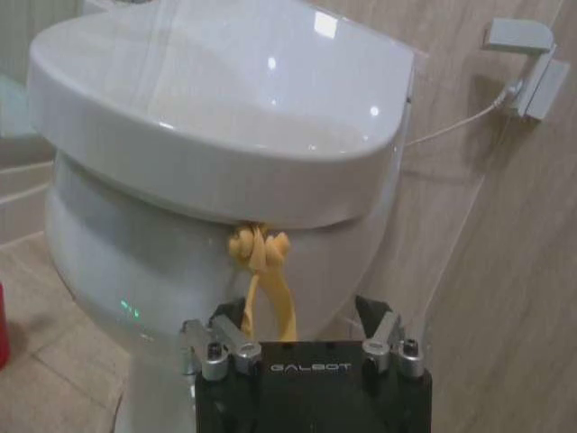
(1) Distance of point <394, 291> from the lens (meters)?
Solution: 0.775 m
